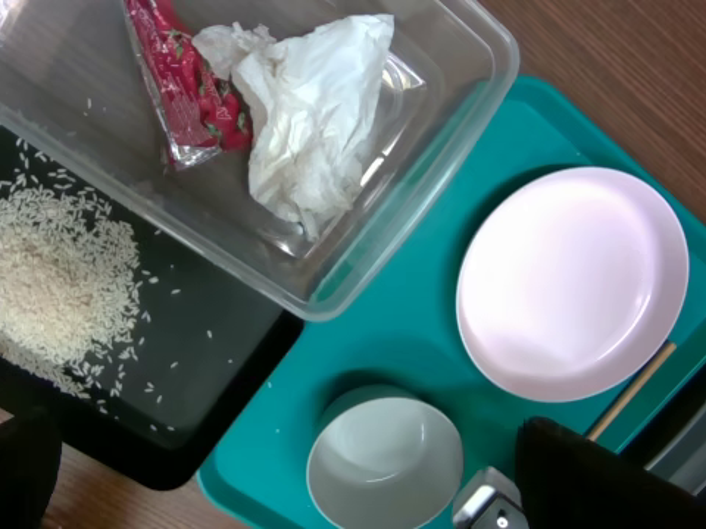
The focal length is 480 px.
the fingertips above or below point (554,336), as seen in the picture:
Below
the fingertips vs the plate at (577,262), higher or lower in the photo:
Lower
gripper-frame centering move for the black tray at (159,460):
Left: 106 mm; down: 239 mm
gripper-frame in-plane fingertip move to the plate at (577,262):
Right: 230 mm; down: 92 mm
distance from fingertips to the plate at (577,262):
369 mm
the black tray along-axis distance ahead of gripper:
206 mm
